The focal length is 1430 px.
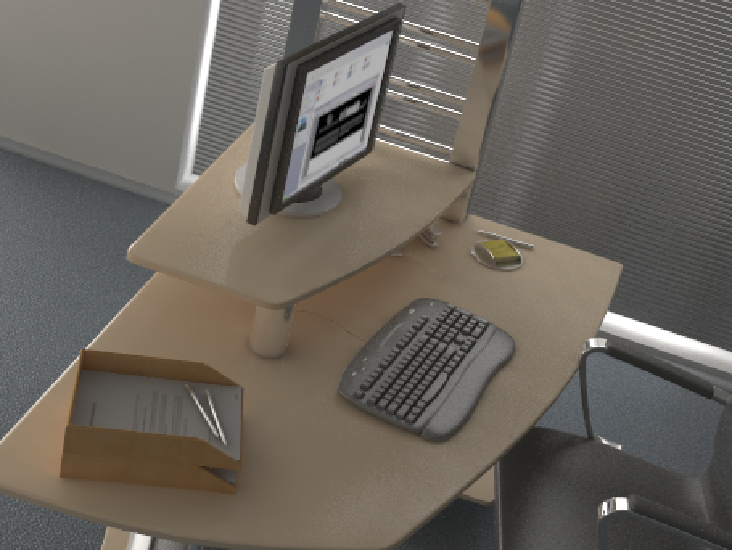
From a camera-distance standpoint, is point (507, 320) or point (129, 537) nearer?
point (129, 537)

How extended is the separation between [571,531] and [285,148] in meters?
0.99

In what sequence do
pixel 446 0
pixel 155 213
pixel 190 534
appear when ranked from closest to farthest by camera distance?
1. pixel 190 534
2. pixel 446 0
3. pixel 155 213

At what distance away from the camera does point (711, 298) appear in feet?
14.8

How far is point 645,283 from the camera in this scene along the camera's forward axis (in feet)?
15.0

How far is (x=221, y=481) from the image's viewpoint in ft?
8.49

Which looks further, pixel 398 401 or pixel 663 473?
pixel 663 473

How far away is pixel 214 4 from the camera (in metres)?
4.59

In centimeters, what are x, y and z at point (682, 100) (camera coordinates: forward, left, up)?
(424, -96, 53)

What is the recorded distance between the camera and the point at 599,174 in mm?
4437

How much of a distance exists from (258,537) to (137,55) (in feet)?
8.17

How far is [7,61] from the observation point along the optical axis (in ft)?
15.8

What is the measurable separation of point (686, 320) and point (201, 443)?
8.02 feet

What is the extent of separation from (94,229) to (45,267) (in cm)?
28

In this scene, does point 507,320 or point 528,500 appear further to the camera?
point 507,320

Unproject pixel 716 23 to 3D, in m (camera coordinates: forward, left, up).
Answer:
(4.10, -1.03, 0.74)

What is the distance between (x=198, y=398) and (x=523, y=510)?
0.76 m

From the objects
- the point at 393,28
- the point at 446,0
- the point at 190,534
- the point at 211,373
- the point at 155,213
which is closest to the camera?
the point at 190,534

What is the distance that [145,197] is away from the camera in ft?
16.0

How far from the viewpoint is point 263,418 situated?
2799 mm

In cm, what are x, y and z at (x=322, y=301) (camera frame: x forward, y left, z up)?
(319, 9, -6)

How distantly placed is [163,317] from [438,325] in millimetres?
594

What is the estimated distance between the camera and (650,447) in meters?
4.22
